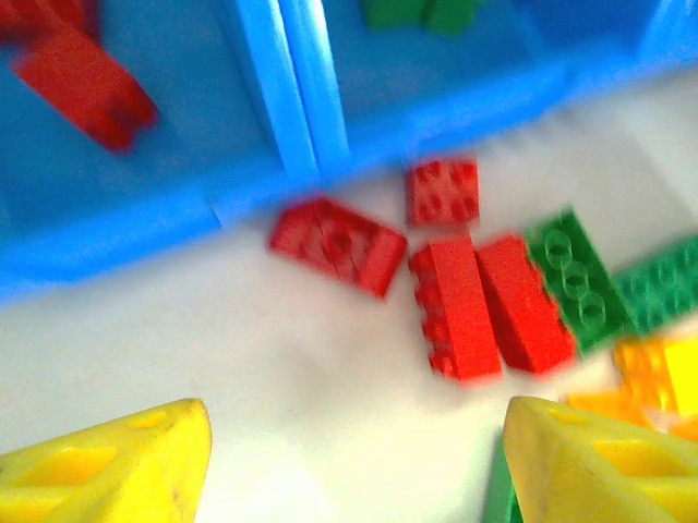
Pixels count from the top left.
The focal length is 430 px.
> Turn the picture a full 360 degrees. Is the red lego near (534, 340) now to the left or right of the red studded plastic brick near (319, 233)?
right
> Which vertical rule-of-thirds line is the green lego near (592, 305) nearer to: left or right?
right
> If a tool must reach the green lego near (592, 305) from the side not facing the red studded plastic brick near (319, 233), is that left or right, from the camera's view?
right
